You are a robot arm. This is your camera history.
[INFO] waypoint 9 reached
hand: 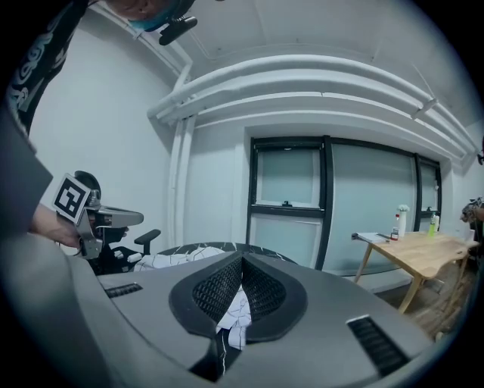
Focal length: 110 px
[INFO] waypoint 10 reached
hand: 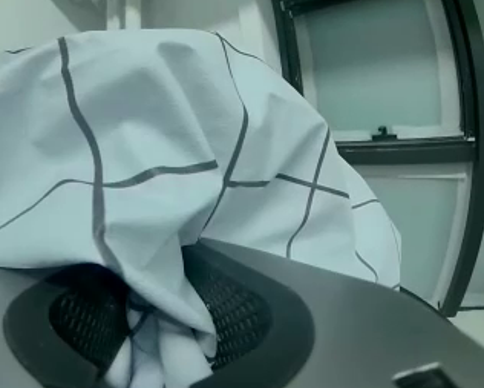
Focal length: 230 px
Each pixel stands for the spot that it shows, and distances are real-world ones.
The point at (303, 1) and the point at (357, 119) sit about 62.5 cm from each other.
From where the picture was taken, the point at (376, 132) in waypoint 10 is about 107.9 cm away.
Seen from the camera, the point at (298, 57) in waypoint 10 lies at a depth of 105.5 cm.
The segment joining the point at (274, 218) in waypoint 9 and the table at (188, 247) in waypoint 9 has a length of 99.0 cm.
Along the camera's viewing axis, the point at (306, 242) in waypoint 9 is 118.1 cm out.
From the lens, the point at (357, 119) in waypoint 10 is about 109.2 cm away.
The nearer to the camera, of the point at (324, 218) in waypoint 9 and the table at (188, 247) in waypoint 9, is the table at (188, 247) in waypoint 9.
